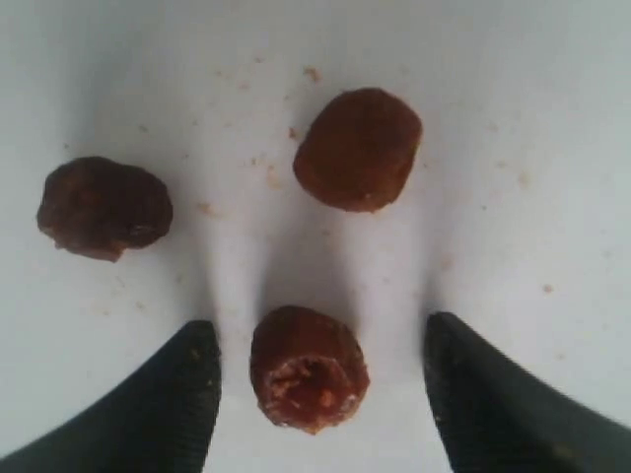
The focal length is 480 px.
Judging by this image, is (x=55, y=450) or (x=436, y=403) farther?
(x=436, y=403)

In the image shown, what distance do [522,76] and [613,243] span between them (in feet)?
0.16

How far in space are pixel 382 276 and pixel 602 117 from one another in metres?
0.07

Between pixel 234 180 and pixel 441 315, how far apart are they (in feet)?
0.20

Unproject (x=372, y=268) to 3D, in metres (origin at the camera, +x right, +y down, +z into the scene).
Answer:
(0.015, 0.013, 0.127)

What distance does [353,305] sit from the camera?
0.13 m

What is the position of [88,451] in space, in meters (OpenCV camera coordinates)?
(-0.031, 0.032, 0.067)

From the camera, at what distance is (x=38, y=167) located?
124 millimetres

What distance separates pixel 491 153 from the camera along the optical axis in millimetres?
126

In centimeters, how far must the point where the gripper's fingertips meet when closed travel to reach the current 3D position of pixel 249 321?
2.1

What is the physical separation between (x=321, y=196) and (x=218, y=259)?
35 mm

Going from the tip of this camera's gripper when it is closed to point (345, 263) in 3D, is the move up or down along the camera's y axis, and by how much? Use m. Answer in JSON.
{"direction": "up", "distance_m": 0.022}

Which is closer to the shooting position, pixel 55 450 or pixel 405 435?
pixel 55 450

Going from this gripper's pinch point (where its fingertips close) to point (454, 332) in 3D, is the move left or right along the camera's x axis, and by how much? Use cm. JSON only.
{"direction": "right", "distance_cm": 2.8}

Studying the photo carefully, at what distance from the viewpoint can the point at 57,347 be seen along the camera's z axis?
0.417ft

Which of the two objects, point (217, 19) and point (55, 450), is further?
point (217, 19)

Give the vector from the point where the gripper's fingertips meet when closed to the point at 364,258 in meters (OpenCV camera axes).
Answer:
(0.012, -0.023, 0.007)

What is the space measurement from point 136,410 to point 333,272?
0.201 ft

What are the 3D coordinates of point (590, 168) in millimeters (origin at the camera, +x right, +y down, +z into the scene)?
(72, -13, 127)

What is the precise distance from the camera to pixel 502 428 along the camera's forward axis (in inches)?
3.06

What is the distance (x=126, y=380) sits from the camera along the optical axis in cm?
8.8

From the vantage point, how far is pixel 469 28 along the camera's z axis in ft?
0.41

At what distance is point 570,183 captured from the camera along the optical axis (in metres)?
0.13

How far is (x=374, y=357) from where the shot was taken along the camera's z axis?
0.13 m

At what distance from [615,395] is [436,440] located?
49 millimetres
